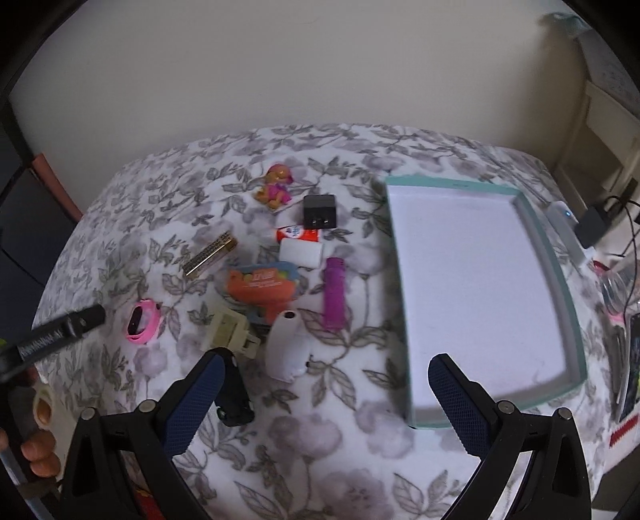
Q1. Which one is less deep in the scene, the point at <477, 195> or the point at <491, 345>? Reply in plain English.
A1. Of the point at <477, 195> and the point at <491, 345>, the camera is closer to the point at <491, 345>.

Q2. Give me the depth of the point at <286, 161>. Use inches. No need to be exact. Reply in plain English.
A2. The camera sees the point at <286, 161> at a depth of 15in.

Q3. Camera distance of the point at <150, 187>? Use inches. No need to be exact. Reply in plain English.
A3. The distance between the lens and the point at <150, 187> is 17in.

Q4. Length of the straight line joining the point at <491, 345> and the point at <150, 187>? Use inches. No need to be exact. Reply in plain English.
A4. From the point at <491, 345> to the point at <150, 187> it is 27in.

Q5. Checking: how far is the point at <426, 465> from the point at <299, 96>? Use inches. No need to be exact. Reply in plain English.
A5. As the crow flies, the point at <426, 465> to the point at <299, 96> is 24in.

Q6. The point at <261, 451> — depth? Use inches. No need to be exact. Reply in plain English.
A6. Along the camera's viewing axis, the point at <261, 451> is 7in out.

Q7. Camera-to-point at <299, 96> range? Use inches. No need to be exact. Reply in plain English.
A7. The distance between the lens and the point at <299, 96> is 16in.

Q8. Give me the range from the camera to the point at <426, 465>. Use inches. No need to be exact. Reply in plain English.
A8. From the viewpoint of this photo, the point at <426, 465> is 6in away.

